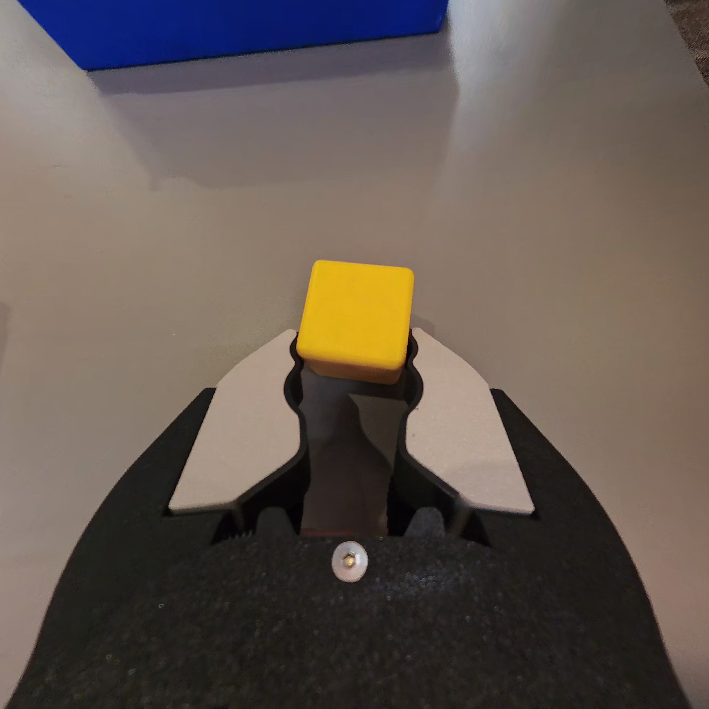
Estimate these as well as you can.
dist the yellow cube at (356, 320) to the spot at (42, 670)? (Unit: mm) around 101 millimetres
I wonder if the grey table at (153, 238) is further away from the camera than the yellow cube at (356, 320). yes
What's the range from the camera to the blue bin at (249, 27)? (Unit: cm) around 19.7 centimetres
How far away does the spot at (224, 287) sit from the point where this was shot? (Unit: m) around 0.167 metres
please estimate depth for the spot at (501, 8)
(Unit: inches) around 8.2 inches
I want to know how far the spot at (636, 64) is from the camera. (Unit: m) around 0.188 metres
